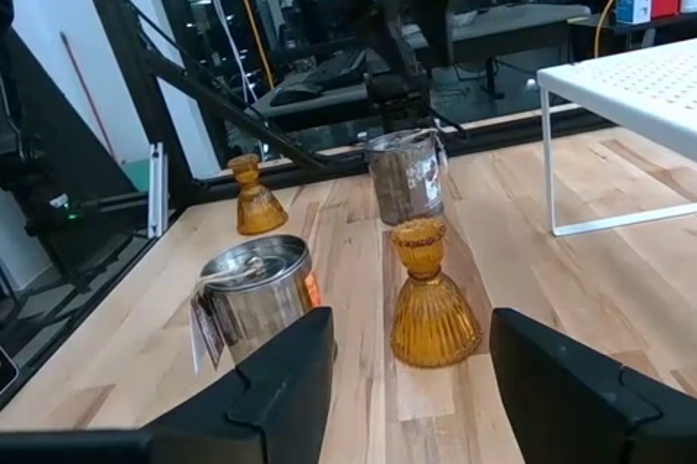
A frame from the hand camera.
[request] Tapping the brushed silver jar at pixel (264,299) on its left side as the camera sees it: will that move the brushed silver jar at pixel (264,299) away from the gold candle stick at pixel (435,328)? Format: JSON
[reply] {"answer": "no"}
[request] Tap the gold candle stick at pixel (435,328) on its right side, camera view. Does the gold candle stick at pixel (435,328) end up farther or closer, relative to the brushed silver jar at pixel (264,299)? Format: JSON
[reply] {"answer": "closer"}
